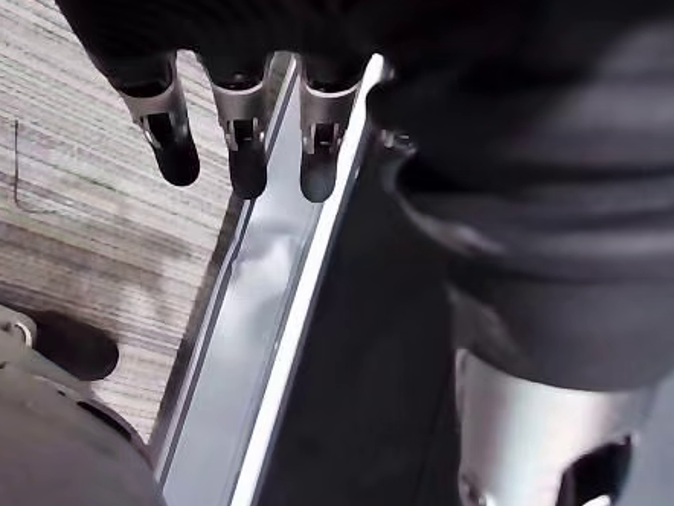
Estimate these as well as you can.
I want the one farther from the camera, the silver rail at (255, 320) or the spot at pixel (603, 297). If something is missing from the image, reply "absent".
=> silver rail at (255, 320)
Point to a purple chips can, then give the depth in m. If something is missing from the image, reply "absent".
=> absent
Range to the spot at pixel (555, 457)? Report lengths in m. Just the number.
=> 0.080
